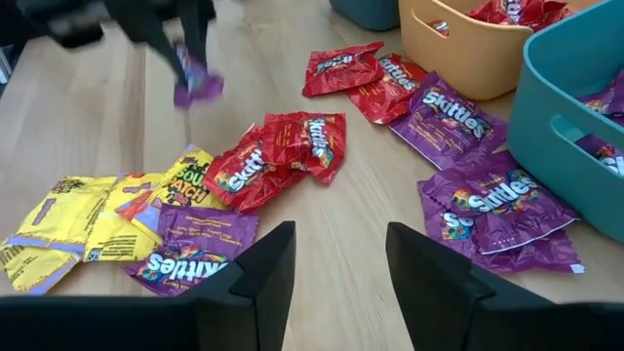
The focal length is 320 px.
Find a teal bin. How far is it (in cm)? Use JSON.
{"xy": [575, 52], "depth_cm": 22.7}
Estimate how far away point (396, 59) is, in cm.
31.8
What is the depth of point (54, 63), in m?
0.42
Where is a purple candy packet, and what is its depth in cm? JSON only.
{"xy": [549, 253], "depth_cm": 18.5}
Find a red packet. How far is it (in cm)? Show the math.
Position in the image: (343, 68)
Edges: (306, 75), (377, 63)
Size in the image = √((377 - 306)² + (75 - 63)²) = 72 px
Actual size ≈ 7.3 cm
Distance from the camera = focal length · actual size / size in the image = 320 · 7.3 / 72 = 32.4 cm
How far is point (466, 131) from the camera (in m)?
0.25
